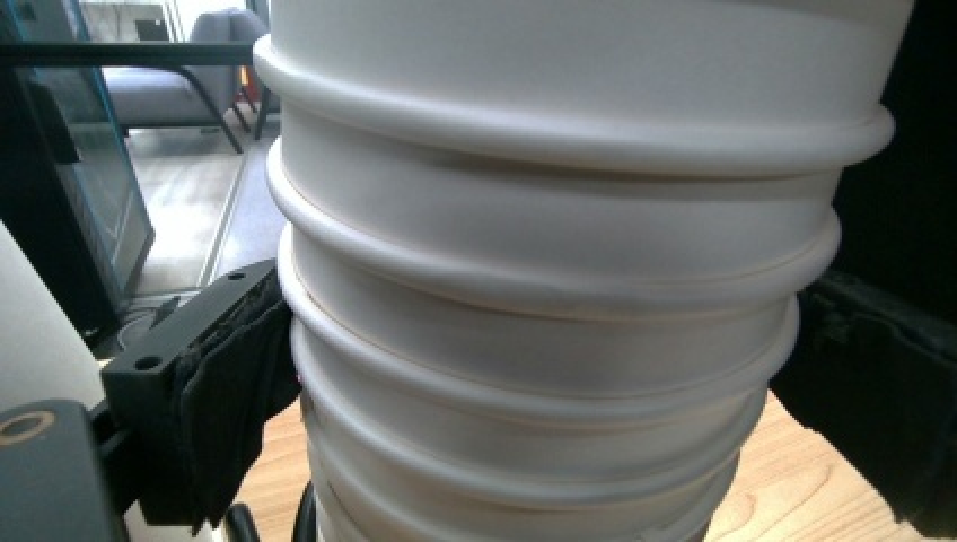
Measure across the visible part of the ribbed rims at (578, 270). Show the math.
Actual span ~ 6.8 cm
Opposite edges: (281, 270), (824, 270)
Apparent span = 824 - 281 = 543 px
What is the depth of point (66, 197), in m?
1.132
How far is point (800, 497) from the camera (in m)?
0.286
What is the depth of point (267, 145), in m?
3.147
